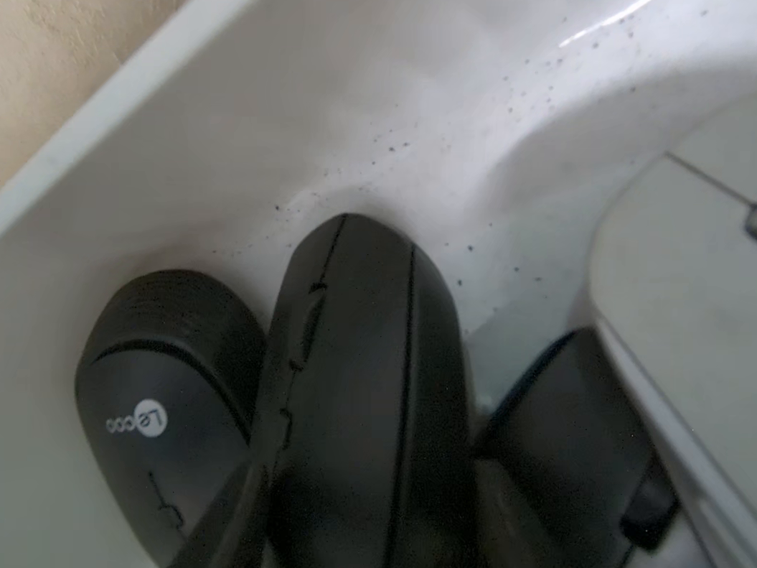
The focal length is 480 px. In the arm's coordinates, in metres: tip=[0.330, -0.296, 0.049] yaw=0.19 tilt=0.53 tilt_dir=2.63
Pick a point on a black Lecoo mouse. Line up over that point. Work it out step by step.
Black Lecoo mouse: pixel (159, 384)
Spot straight below the gripper: (373, 485)
Offset right in the image ≈ -0.053 m
Offset up in the image ≈ 0.010 m
Image right, in the arm's axes = (cos(yaw), sin(yaw)) = (cos(0.19), sin(0.19)) = (0.982, 0.189)
Image up, in the arm's axes = (-sin(yaw), cos(yaw)) = (-0.189, 0.982)
Move = offset right · image right + offset up · image up = -0.053 · (0.982, 0.189) + 0.010 · (-0.189, 0.982) = (-0.054, 0.000) m
New position = tip + move = (0.330, -0.296) + (-0.054, 0.000) = (0.276, -0.296) m
Length of the move = √((-0.054)² + 0.000²) = 0.054 m
Lined up before the move (within 0.02 m)? 0.054 ≥ 0.02, so no
